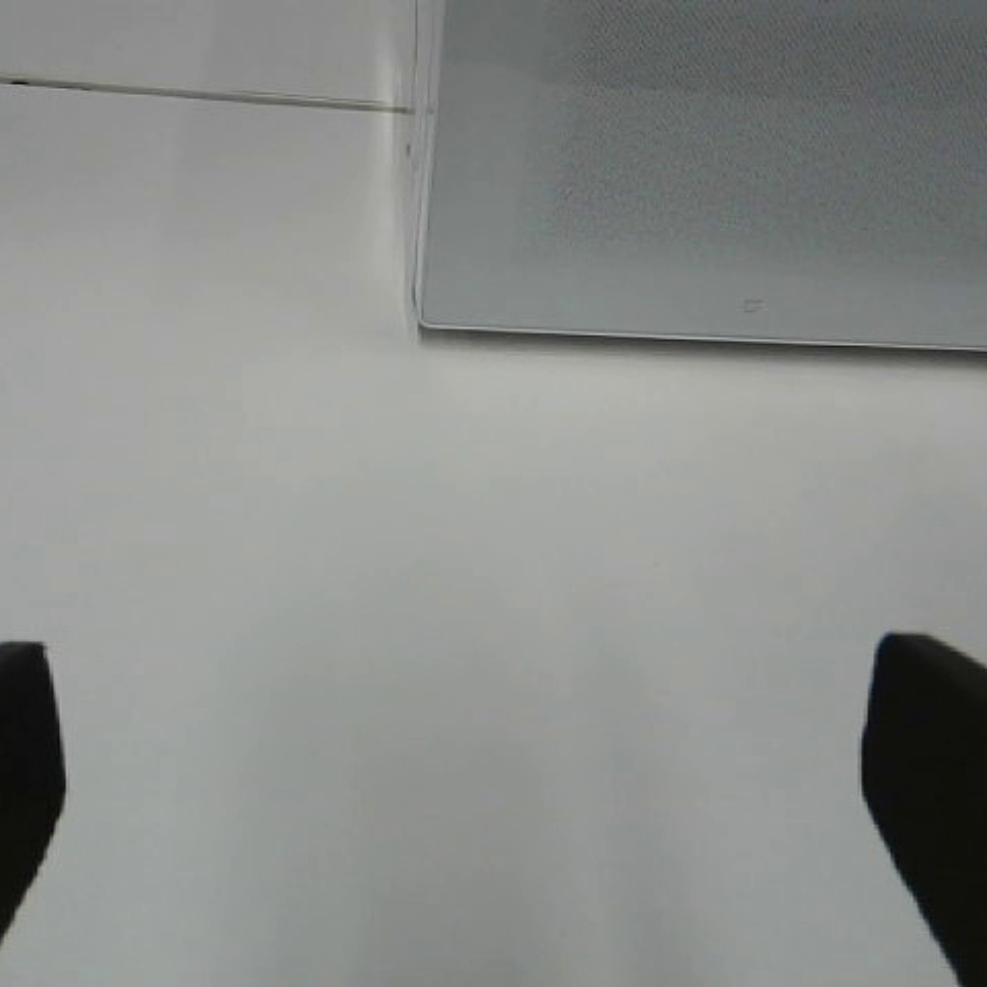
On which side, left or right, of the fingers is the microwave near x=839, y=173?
Right.
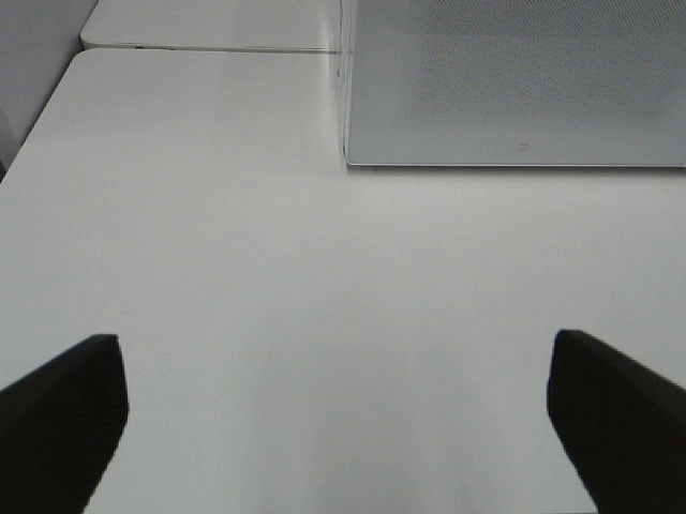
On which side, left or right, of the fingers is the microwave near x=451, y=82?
Right.
